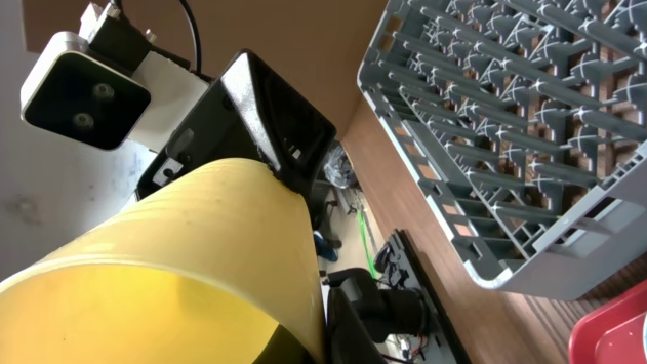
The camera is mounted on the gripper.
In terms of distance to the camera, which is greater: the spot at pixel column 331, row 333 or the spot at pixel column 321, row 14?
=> spot at pixel column 321, row 14
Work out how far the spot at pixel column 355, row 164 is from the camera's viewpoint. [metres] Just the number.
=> 0.832
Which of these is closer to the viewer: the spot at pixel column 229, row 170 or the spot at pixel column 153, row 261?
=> spot at pixel column 153, row 261
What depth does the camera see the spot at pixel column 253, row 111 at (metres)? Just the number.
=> 0.141
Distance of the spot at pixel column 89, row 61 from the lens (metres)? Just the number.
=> 0.150
